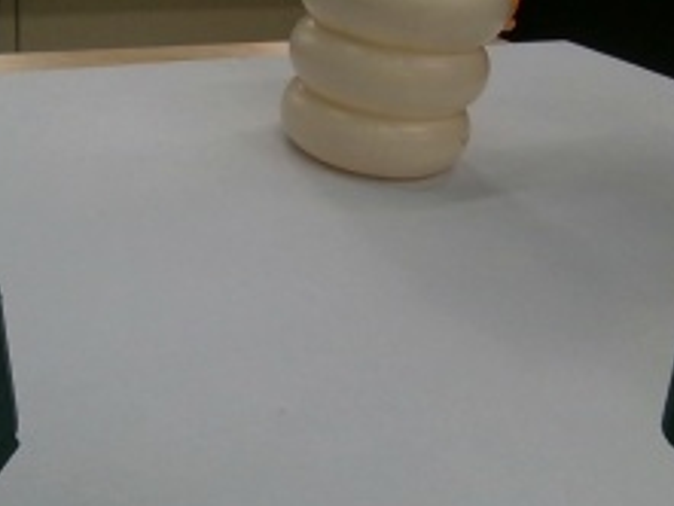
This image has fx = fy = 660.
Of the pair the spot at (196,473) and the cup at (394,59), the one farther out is the cup at (394,59).
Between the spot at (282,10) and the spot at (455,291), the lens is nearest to the spot at (455,291).
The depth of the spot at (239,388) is 203 mm.
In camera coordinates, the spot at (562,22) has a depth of 982 mm.
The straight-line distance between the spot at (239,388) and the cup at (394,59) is 184 mm.
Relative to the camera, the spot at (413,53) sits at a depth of 318 mm.
